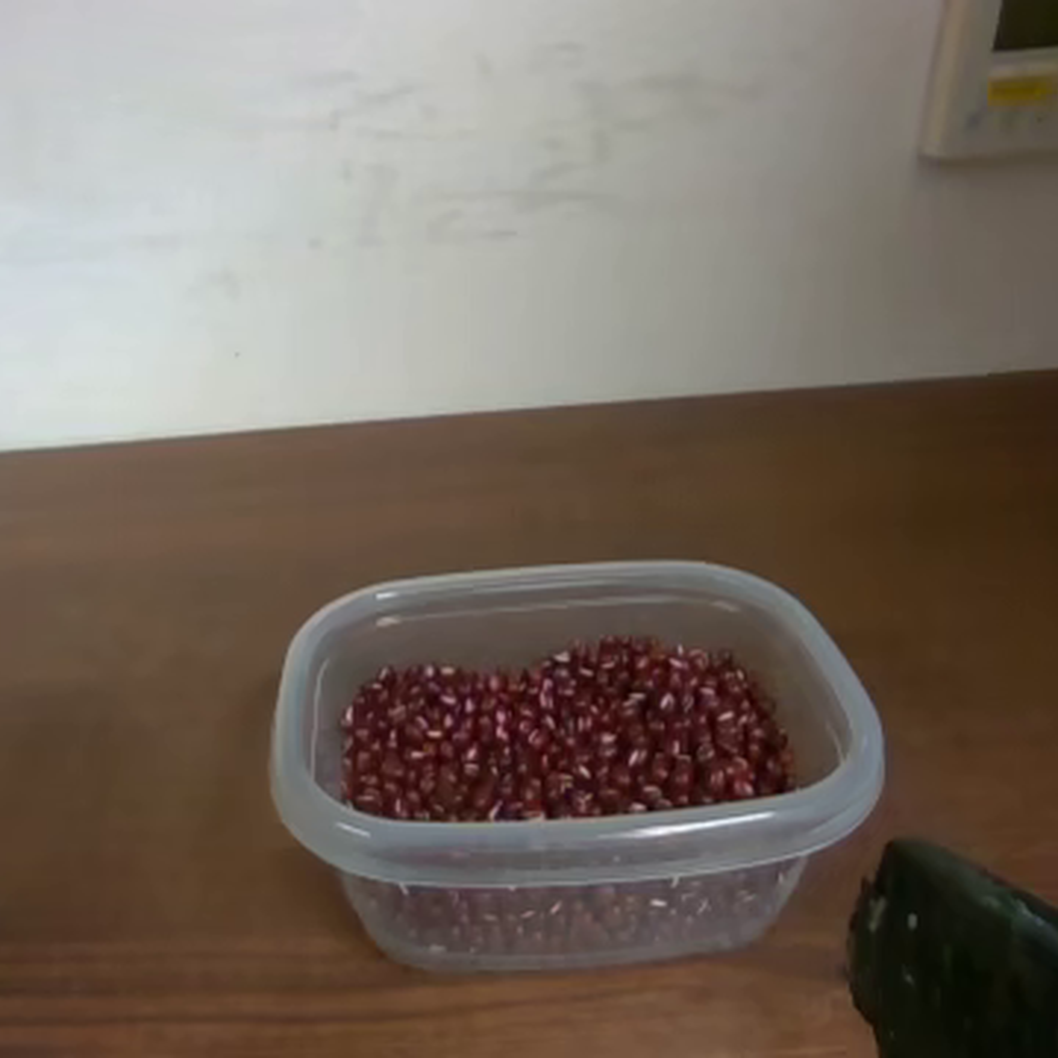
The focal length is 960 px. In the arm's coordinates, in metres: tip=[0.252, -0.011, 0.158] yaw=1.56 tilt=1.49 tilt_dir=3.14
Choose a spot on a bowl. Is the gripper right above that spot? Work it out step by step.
Bowl: at (556, 894)
Spot straight below the gripper: below the picture
Offset right in the picture: about 0.026 m
Offset up in the picture: about 0.099 m
Picture right, in the arm's axes = (cos(yaw), sin(yaw)) = (cos(1.56), sin(1.56)) = (0.011, 1.000)
Picture up, in the arm's axes = (-sin(yaw), cos(yaw)) = (-1.000, 0.011)
Move = offset right * picture right + offset up * picture up = 0.026 * (0.011, 1.000) + 0.099 * (-1.000, 0.011) = (-0.099, 0.027) m
New position = tip + move = (0.252, -0.011) + (-0.099, 0.027) = (0.153, 0.016) m
Length of the move = sqrt((-0.099)^2 + 0.027^2) = 0.103 m
Lined up (within 0.02 m)? 0.103 >= 0.02, so no
